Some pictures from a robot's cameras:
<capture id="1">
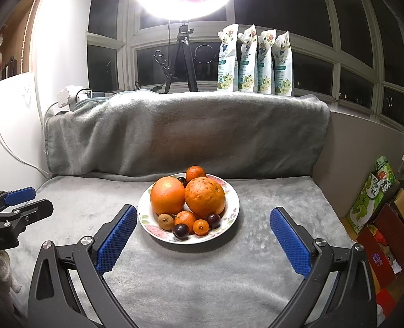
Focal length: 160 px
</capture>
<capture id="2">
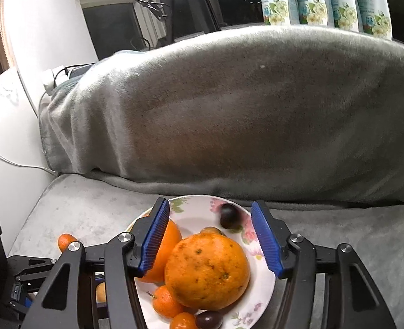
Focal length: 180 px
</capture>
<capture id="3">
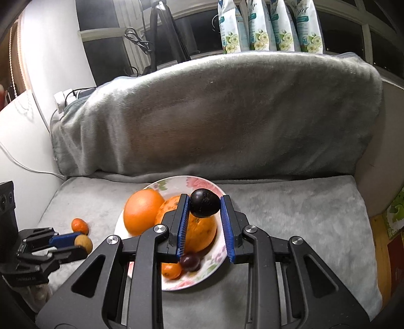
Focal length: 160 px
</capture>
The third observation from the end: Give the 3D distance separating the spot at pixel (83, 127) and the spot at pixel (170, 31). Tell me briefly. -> Somewhere around 910 millimetres.
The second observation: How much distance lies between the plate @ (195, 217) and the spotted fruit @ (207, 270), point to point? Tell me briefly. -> That's roughly 95 millimetres.
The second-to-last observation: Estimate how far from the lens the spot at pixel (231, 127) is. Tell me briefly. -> It's about 162 millimetres away.
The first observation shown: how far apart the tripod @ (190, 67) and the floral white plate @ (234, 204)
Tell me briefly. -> It comes to 337 millimetres.
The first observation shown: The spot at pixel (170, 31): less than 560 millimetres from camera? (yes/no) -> no
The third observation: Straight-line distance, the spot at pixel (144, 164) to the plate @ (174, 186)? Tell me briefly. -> approx 88 millimetres
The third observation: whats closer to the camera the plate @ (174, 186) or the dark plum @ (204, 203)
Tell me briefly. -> Closer: the dark plum
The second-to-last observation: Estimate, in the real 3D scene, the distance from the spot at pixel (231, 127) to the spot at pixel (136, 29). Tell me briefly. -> I get 976 millimetres.
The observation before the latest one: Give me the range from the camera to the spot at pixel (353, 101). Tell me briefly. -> It's 99 millimetres away.
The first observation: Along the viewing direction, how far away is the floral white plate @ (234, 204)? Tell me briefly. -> Estimated at 269 millimetres.
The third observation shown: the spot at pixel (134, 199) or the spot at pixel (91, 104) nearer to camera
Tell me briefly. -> The spot at pixel (134, 199).
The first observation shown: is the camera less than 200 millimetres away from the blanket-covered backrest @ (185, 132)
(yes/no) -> no
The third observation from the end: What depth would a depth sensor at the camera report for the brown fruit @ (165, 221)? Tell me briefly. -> Around 237 millimetres.
